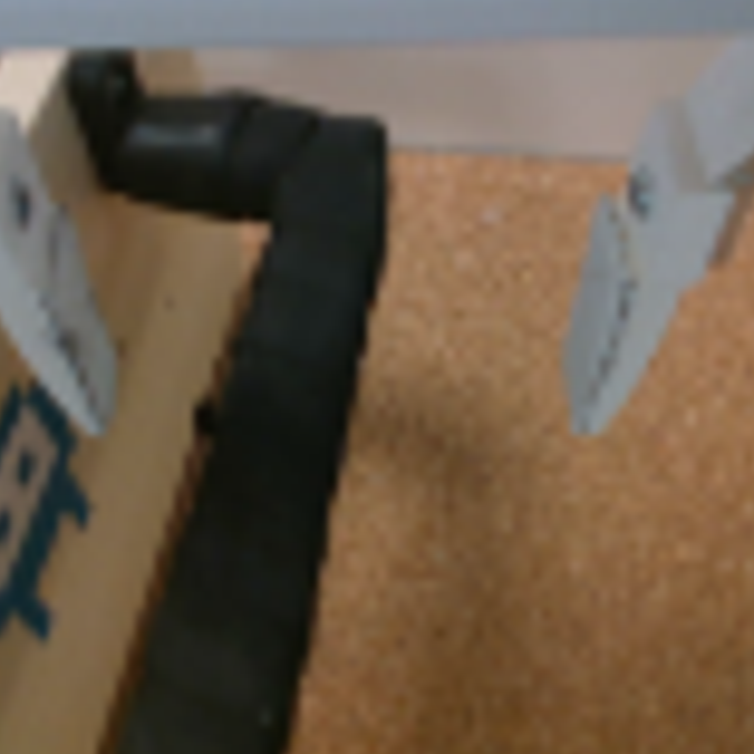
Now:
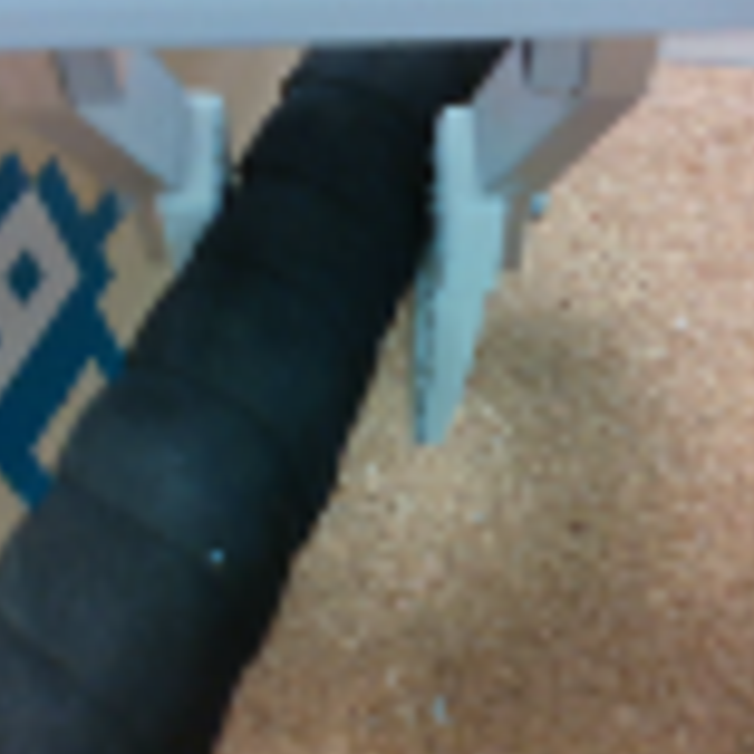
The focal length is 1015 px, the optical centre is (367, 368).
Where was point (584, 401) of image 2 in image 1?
hidden
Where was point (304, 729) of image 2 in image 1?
out of view
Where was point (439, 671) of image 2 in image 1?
out of view
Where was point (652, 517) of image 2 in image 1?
hidden
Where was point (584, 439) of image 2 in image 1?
hidden
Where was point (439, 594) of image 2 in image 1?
out of view
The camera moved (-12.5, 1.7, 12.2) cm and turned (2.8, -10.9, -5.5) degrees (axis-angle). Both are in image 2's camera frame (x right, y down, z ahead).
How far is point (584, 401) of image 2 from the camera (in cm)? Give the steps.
In image 1: hidden, so can't triangulate
Depth ≈ 29.0 cm
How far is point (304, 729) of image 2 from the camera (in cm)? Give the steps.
In image 1: out of view, so can't triangulate
Depth ≈ 24.7 cm
